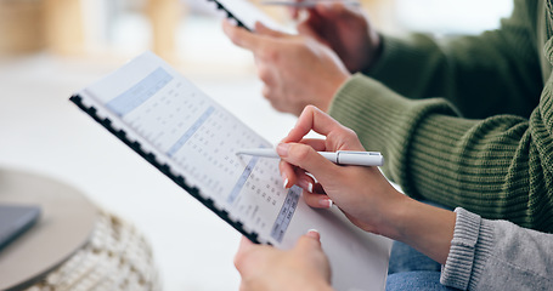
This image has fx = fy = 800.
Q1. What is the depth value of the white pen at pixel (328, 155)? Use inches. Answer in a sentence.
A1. The z-distance from the camera to the white pen at pixel (328, 155) is 30.9 in.

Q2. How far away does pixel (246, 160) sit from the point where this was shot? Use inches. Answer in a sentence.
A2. Pixel (246, 160) has a depth from the camera of 32.9 in.

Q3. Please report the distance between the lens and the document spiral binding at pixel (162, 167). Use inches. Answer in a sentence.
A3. The depth at the document spiral binding at pixel (162, 167) is 29.3 in.

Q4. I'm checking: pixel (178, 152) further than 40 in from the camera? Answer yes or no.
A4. no

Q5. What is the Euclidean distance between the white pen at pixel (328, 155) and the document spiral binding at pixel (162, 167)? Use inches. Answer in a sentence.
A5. A straight line from the white pen at pixel (328, 155) to the document spiral binding at pixel (162, 167) would be 6.4 in long.

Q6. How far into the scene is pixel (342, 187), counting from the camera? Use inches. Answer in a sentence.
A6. From where the picture was taken, pixel (342, 187) is about 30.9 in away.

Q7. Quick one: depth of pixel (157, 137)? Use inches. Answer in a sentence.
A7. The depth of pixel (157, 137) is 29.9 in.

